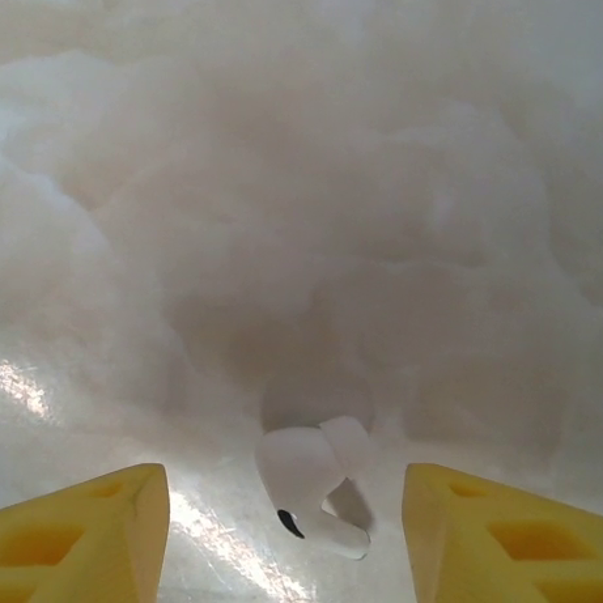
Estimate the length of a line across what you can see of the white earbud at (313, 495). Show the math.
Real size ≈ 2.1 cm
Edges: (313, 428), (313, 542)
Size in the image = 542 − 428 = 114 px
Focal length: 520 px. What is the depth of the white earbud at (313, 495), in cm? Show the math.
Depth = focal length × real size / size in the image = 520 × 2.1 / 114 = 9.6 cm
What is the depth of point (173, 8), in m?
0.096
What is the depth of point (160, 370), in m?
0.107
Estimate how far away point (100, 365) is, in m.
0.108
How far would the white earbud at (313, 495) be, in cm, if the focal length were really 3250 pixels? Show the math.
Depth = focal length × real size / size in the image = 3250 × 2.1 / 114 = 59.9 cm
